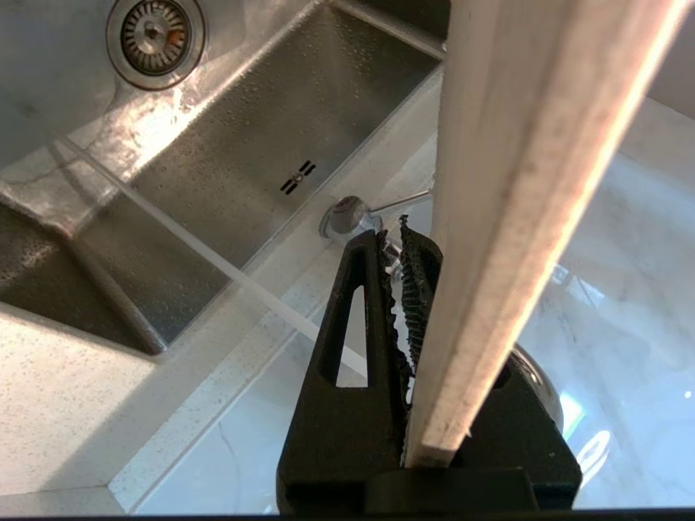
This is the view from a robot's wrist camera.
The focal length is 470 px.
If you measured from the camera, would point x=46, y=62 or point x=212, y=421 be closer? Tell me briefly.
Point x=46, y=62 is the nearer one.

If you measured straight from point x=212, y=421 to point x=140, y=417 with a ruler, what would you get? Measure in inches. Tell me briefly.
Best guess: 3.4 inches.

Which is the more distant of point x=306, y=183 and point x=97, y=392? Tell me briefly.
Point x=306, y=183 sits farther back.

From the camera, how far is point x=140, y=417? Measure in inches. Tell me briefly.
Depth: 20.0 inches.

What's the z-distance of point x=589, y=499 from the camera? Measure in inches. Tell me briefly.
I'd estimate 18.3 inches.

